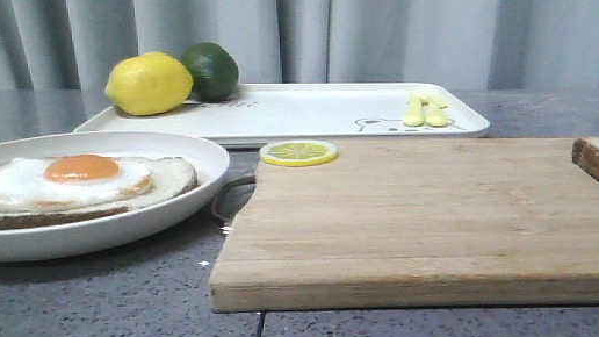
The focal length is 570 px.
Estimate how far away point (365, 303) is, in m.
0.258
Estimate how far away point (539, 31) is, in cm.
84.7
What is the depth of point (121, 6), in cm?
81.5
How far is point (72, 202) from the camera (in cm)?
32.4
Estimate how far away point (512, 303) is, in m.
0.261
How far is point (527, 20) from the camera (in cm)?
84.9
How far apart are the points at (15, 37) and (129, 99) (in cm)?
37.4
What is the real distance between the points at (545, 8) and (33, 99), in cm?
76.1
